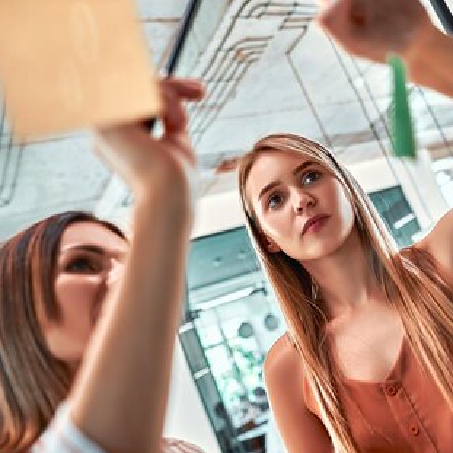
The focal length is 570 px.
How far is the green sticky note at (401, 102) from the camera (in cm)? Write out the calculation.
Opposite edges: (392, 56), (406, 159)
Real size ≈ 8.9 cm
Apparent size = √((406 − 392)² + (159 − 56)²) = 104 px
Distance from the camera = focal length × real size ÷ apparent size = 570 × 8.9 ÷ 104 = 48.8 cm
